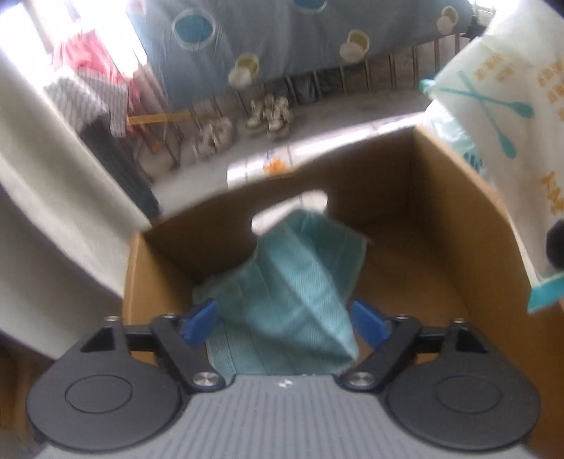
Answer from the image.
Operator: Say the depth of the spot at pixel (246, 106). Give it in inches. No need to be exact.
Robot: It's about 53 inches away.
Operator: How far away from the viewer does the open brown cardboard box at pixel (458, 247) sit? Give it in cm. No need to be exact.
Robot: The open brown cardboard box at pixel (458, 247) sits about 19 centimetres away.
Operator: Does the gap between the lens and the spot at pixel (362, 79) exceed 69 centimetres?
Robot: yes
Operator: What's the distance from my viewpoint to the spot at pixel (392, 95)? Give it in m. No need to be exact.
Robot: Roughly 1.23 metres.
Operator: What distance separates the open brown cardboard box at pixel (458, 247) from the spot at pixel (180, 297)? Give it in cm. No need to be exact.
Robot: I'd say 26 centimetres.
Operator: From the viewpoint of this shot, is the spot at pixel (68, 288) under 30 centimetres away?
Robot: no
